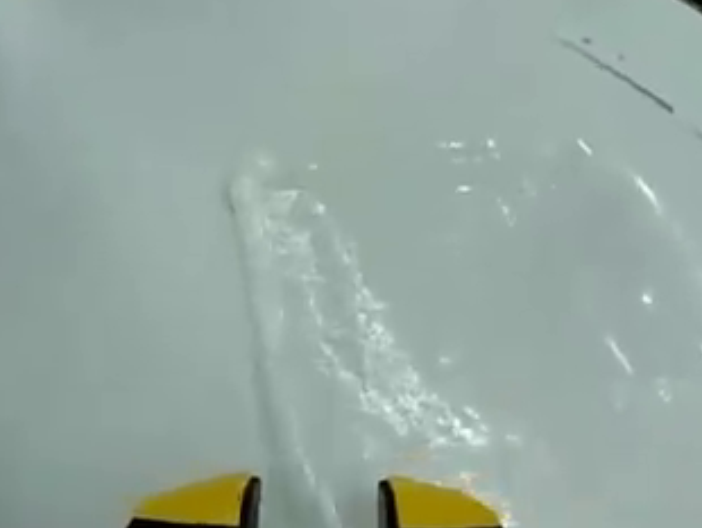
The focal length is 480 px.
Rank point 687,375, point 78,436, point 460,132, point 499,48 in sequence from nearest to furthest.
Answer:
point 78,436
point 687,375
point 460,132
point 499,48

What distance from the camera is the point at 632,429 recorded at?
0.15 metres

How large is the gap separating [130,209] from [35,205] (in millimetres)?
50

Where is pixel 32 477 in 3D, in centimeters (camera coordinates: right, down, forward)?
(-9.8, 6.9, 11.5)

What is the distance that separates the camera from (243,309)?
0.16 meters

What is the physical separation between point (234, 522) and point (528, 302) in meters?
0.14

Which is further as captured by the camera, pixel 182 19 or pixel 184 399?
pixel 182 19

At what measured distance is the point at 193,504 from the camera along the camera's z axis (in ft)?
0.28

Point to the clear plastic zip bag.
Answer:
[494,291]

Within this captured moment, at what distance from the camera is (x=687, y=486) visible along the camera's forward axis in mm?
136

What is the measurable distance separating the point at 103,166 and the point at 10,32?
0.24 meters

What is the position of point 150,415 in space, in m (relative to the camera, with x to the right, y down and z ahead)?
(-0.062, 0.049, 0.136)

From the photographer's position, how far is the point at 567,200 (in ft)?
0.73

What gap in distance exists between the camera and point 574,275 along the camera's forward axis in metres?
0.19

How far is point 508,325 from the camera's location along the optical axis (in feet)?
0.57

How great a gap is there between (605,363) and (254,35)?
0.927 feet

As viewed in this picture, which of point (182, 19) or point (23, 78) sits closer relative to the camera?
point (23, 78)

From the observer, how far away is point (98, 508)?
0.12 m
